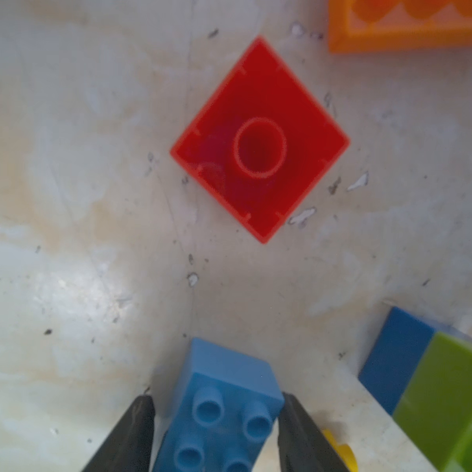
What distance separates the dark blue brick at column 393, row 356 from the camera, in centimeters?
9.5 cm
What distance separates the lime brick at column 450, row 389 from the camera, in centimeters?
7.8 cm
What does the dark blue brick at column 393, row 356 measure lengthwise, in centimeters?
3.1 cm
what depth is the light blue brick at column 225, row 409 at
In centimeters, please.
8.1 cm
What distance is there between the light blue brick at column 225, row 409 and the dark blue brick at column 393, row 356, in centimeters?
6.3 cm
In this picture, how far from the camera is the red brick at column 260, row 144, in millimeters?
74 mm
